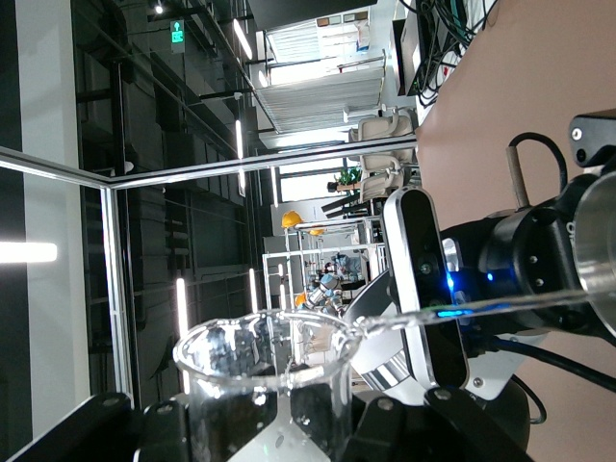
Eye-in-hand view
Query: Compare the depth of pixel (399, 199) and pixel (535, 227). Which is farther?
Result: Pixel (399, 199)
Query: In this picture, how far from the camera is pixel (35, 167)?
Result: Approximately 1099 mm
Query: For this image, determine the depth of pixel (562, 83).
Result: Approximately 443 mm
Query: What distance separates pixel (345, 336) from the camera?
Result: Approximately 120 mm
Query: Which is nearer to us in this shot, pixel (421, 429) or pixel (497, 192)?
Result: Pixel (421, 429)
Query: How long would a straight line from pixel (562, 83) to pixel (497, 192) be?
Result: Approximately 248 mm
